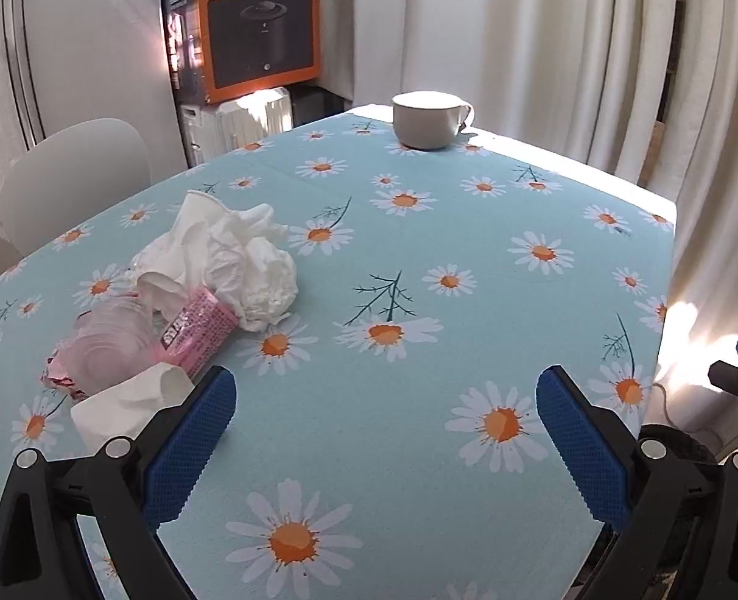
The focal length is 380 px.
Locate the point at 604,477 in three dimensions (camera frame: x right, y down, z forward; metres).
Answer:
(0.052, 0.042, 0.066)

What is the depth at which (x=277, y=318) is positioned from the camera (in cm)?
25.6

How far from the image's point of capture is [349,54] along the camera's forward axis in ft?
3.484

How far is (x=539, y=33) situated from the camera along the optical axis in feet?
2.044

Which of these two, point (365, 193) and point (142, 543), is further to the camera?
point (365, 193)

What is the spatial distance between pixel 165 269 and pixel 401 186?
27.9 cm

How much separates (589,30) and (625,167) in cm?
31.9

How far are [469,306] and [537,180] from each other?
0.866 feet

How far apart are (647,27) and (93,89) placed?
1439 mm

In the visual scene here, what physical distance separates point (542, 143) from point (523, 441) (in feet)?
2.754

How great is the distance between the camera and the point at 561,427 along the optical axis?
92mm

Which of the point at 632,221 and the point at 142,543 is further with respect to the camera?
the point at 632,221

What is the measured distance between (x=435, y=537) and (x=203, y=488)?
0.125 meters

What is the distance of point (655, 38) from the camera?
1.463 feet

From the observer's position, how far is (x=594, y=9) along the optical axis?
0.488 meters

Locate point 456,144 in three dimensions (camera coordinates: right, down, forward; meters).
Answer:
(0.130, -0.231, 0.518)

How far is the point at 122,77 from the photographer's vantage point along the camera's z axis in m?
0.811

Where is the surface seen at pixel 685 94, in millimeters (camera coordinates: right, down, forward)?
(660, -408, 479)

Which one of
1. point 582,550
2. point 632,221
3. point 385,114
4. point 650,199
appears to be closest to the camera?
point 582,550

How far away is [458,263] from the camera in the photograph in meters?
0.311

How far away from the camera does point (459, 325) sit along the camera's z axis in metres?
0.260

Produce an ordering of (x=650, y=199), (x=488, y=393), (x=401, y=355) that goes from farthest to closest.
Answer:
(x=650, y=199) → (x=401, y=355) → (x=488, y=393)

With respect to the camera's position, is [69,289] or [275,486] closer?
[275,486]
